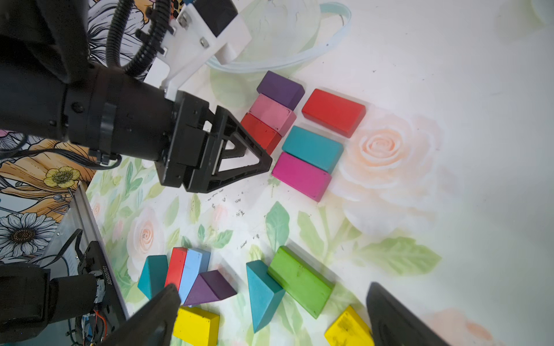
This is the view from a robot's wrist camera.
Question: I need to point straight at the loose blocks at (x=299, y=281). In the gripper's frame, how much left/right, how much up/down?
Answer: 1.0 inches to the right / 2.8 inches down

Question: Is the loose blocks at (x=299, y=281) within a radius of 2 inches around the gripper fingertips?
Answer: nope

